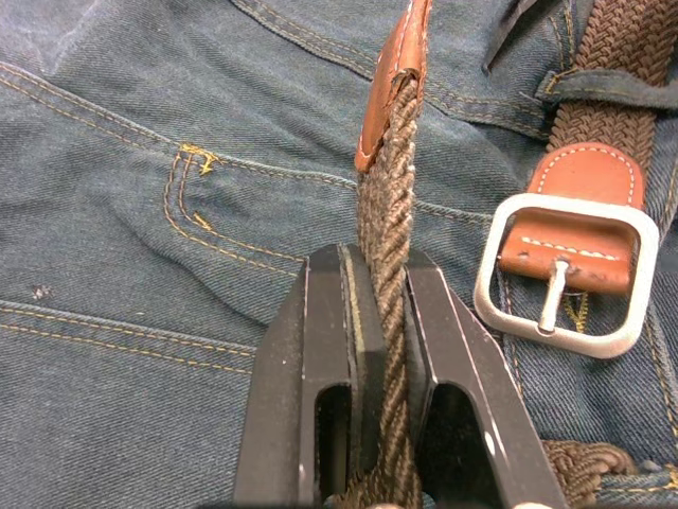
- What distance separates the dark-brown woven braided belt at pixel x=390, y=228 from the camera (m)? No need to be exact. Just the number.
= 0.07
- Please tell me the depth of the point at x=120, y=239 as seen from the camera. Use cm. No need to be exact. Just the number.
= 17
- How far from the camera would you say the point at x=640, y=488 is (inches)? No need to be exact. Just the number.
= 4
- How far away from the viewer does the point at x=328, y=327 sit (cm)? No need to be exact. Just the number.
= 6
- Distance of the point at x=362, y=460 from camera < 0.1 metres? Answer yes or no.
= Yes.
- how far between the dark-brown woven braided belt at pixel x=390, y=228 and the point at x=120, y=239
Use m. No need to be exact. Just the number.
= 0.14
